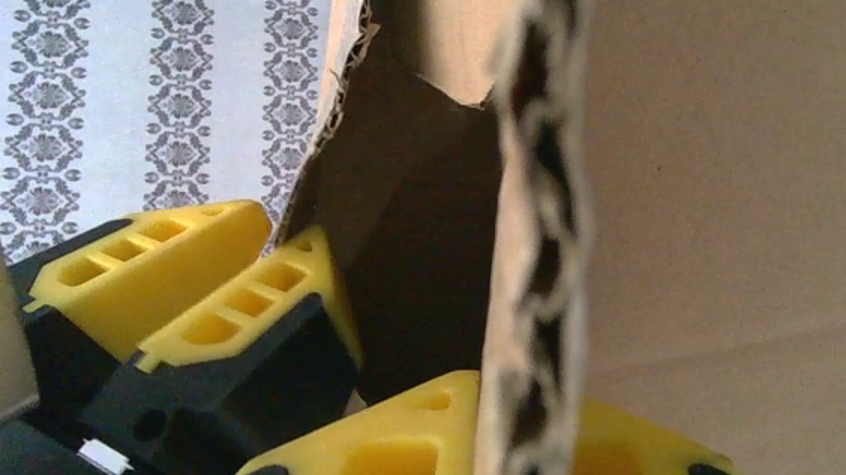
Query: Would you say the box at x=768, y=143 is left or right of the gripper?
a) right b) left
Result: a
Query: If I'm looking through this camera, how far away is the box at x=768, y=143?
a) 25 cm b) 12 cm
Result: b
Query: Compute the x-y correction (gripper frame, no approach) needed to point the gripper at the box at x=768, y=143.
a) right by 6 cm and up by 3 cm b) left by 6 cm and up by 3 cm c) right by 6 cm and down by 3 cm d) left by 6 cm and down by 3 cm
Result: a
